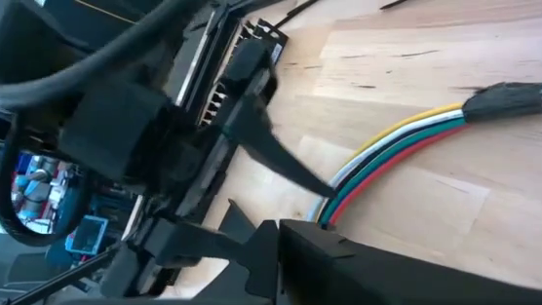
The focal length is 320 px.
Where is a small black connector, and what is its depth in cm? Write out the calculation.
Location: (505, 100)
Edge pixels: (504, 83), (509, 116)
Size in the image = sqrt((509 - 504)^2 + (116 - 83)^2) = 33 px
Actual size ≈ 1.9 cm
Depth = focal length * actual size / size in the image = 320 * 1.9 / 33 = 18.4 cm
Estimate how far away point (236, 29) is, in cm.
59.4
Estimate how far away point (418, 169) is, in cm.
21.6
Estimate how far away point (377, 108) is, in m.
0.261
